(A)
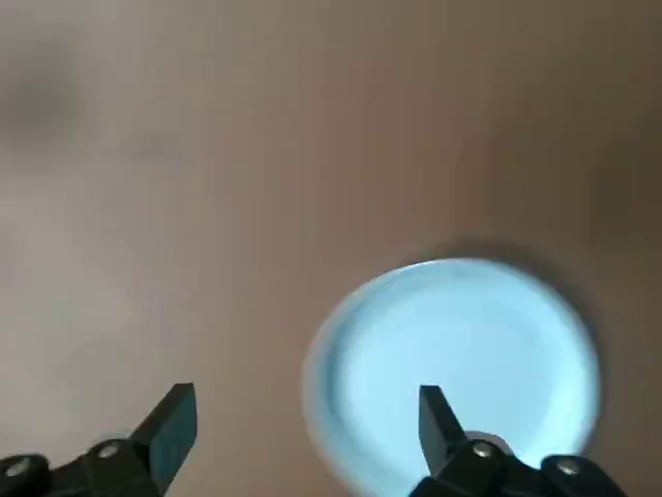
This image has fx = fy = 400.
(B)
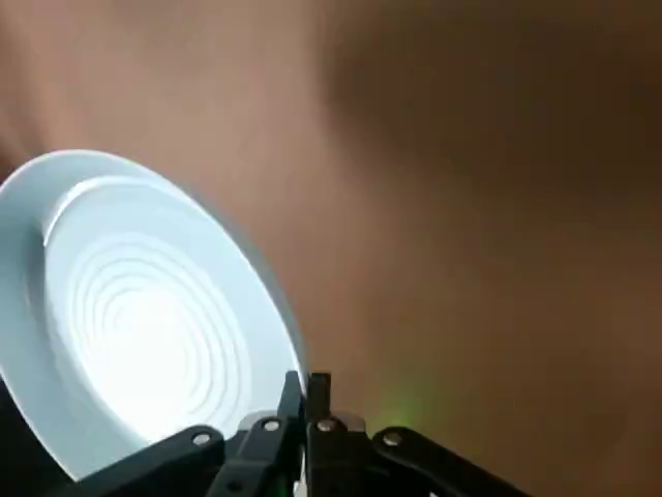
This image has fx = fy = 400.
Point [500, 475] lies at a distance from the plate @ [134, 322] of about 38 centimetres.
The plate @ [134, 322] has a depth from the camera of 19 centimetres.
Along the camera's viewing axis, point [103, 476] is 9 centimetres out.
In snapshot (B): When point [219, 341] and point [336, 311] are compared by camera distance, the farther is point [336, 311].
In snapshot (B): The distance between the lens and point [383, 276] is 30 centimetres.
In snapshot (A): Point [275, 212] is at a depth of 29 centimetres.
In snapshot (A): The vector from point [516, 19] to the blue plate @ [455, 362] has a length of 23 centimetres.
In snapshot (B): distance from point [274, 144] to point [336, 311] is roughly 15 centimetres
